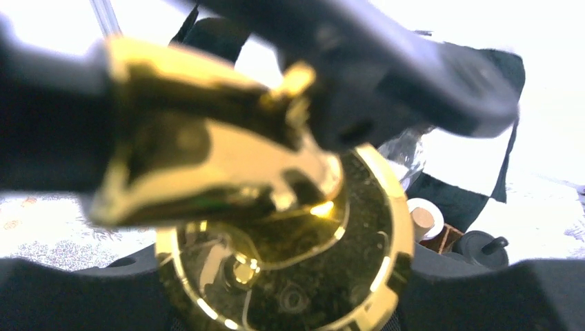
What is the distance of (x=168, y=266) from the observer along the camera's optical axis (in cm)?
7.1

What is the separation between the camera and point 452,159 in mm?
430

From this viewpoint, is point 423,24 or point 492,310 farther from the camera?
point 423,24

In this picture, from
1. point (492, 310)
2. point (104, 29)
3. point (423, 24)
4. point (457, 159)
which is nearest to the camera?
point (492, 310)

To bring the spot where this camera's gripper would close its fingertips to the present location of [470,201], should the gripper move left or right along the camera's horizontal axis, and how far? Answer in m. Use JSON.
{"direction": "right", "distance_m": 0.273}

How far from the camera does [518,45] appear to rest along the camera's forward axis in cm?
50.8

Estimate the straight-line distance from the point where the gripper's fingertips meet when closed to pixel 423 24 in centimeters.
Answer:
53.2

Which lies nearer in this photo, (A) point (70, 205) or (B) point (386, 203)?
(B) point (386, 203)

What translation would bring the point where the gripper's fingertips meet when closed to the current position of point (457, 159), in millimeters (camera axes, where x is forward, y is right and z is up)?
(281, 241, 32)

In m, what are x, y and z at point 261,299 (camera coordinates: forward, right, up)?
(0.073, -0.008, -0.032)

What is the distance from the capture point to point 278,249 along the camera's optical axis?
7.8cm

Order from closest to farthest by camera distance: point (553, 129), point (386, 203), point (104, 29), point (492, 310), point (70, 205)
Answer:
point (492, 310), point (386, 203), point (70, 205), point (553, 129), point (104, 29)

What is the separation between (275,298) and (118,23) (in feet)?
2.844

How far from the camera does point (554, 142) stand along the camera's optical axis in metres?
0.605

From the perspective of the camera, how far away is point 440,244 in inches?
17.05

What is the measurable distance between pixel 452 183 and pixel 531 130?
32.1 cm

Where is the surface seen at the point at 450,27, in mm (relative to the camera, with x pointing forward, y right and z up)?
(522, 278, 252)

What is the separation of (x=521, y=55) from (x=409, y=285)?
2.061 ft

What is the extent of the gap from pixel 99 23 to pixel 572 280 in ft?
2.963

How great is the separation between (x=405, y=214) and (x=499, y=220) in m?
0.599

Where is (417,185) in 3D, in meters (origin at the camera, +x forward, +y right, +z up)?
(0.442, 0.185, -0.025)

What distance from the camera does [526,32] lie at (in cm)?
49.1

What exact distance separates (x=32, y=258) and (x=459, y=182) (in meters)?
0.625

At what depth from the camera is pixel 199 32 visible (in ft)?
1.614

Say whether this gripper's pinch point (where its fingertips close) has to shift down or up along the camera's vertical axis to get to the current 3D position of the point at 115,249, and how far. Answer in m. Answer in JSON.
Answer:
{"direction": "down", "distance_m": 0.102}

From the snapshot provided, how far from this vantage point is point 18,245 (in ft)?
1.394

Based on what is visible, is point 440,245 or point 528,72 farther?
point 528,72
